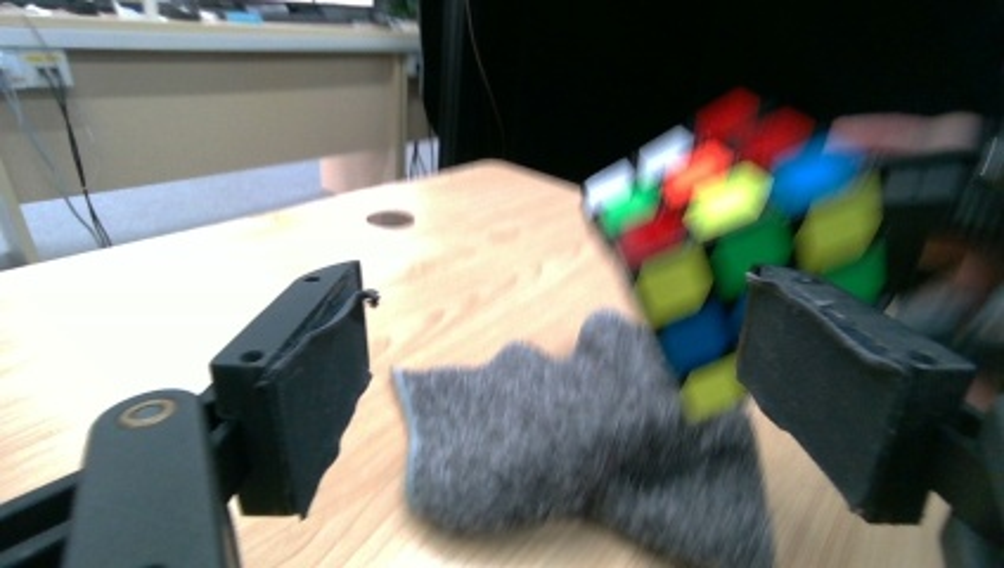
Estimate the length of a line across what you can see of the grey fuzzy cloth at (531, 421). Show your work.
True size ≈ 17.3 cm
Endpoints: (404, 404), (753, 452)
Size in pixels = √((753 − 404)² + (452 − 404)²) = 352 px
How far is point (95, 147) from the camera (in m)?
1.260
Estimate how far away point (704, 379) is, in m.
0.156
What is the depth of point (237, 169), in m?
1.541
